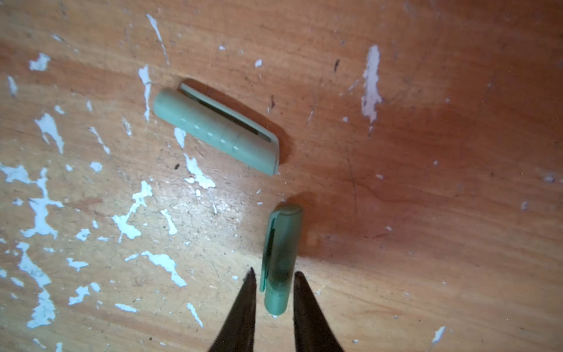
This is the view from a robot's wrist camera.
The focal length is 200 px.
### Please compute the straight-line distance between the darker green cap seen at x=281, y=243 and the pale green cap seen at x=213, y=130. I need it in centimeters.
5.8 cm

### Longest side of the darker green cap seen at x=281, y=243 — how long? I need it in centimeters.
5.7 cm

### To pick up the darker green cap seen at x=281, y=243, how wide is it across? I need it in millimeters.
18 mm

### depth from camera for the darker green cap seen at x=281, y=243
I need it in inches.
3.7 in

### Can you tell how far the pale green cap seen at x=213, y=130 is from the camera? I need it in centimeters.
8.4 cm

